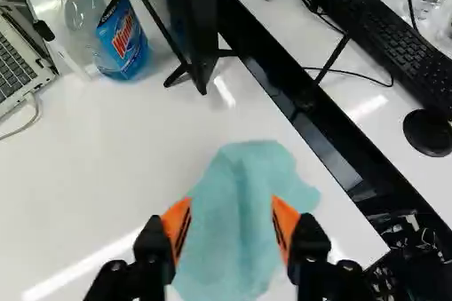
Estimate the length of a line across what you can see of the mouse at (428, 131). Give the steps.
Real size: about 8.9 cm
Endpoints: (414, 110), (444, 155)
Size in pixels = sqrt((444 - 414)^2 + (155 - 110)^2) = 54 px
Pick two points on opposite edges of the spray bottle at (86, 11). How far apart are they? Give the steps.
Real size: about 9.9 cm
Endpoints: (63, 17), (129, 1)
Size in pixels = sqrt((129 - 63)^2 + (17 - 1)^2) = 68 px
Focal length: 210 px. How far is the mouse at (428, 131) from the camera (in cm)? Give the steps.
Depth = focal length * real size / size in pixels = 210 * 8.9 / 54 = 34.6 cm
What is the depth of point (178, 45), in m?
0.32
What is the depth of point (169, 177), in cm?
34.1
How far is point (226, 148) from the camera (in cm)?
35.0
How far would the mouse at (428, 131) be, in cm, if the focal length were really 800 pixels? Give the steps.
Depth = focal length * real size / size in pixels = 800 * 8.9 / 54 = 131.9 cm
